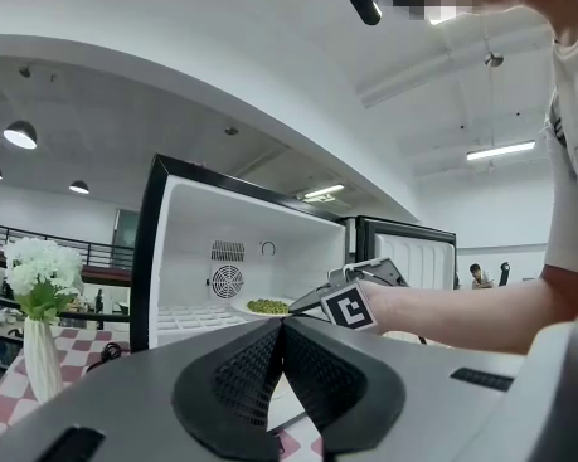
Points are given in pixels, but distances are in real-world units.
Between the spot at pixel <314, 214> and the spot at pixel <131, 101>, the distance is 303.2 cm.
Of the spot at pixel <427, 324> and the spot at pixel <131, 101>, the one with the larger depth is the spot at pixel <131, 101>.
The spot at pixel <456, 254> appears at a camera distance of 49.8 cm.
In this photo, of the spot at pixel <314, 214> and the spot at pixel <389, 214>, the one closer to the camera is the spot at pixel <314, 214>.
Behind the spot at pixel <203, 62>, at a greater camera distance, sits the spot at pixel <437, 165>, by 266.6 cm.
